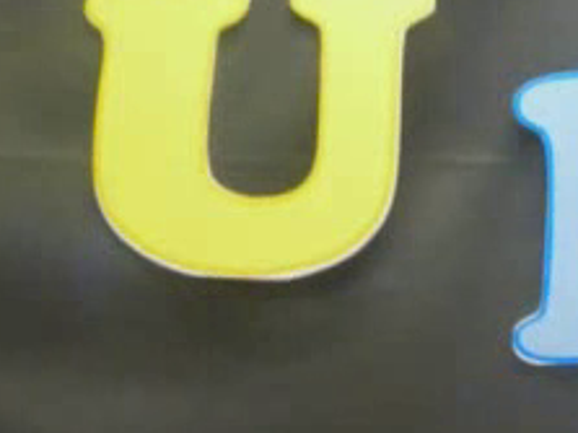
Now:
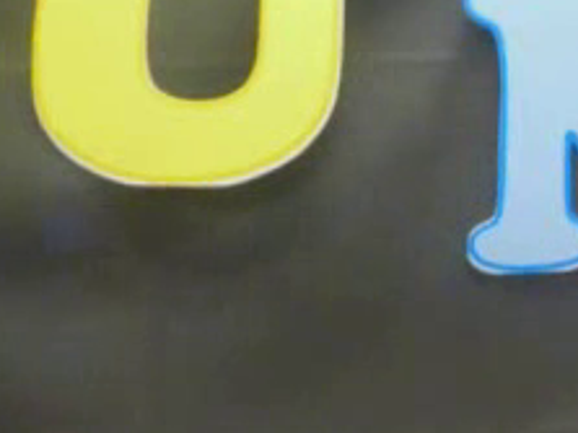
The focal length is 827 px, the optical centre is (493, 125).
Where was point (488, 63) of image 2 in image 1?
[536, 165]
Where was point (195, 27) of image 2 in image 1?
[255, 125]
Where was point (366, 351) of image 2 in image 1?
out of view
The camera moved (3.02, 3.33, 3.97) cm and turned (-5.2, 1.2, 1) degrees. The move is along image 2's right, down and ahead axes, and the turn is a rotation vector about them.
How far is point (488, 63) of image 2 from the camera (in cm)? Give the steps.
In image 1: (536, 165)
Lens distortion: too large to triangulate
Depth ≈ 73.6 cm
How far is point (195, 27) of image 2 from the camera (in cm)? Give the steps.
In image 1: (255, 125)
Lens distortion: too large to triangulate
Depth ≈ 72.6 cm
